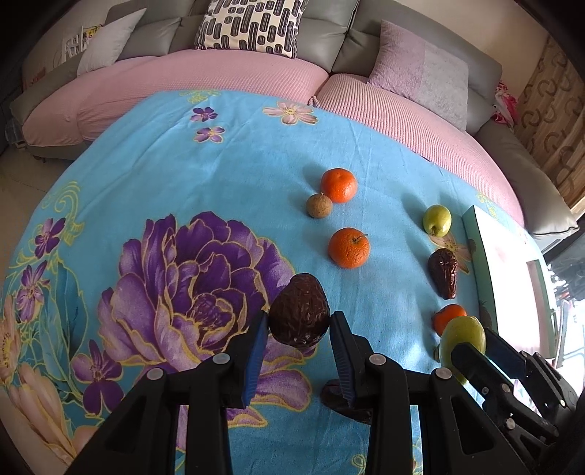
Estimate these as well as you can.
Of the dark wrinkled fruit located at (299, 315) and the green fruit located at (437, 216), how many sit further right in the photo than the green fruit located at (437, 216): none or one? none
If the camera image were flipped horizontally, on which side of the small brown fruit located at (320, 206) would the green fruit located at (437, 216) appear, left or right? left
If the blue floral cloth located at (175, 230) were nudged toward the picture's centre line, which way would it travel, right or left? right
